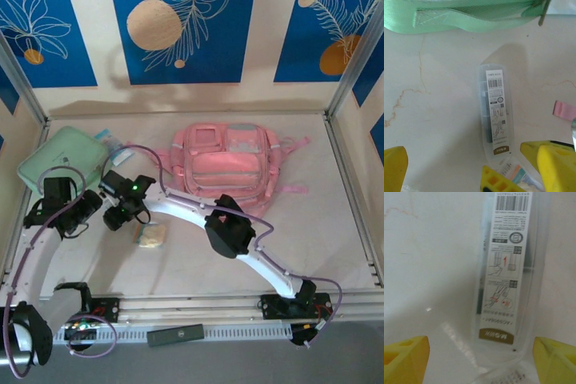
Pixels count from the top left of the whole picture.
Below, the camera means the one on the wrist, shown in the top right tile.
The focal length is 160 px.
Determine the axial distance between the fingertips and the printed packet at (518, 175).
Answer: Approximately 0.093 meters
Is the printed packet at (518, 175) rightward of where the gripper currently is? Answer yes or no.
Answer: Yes
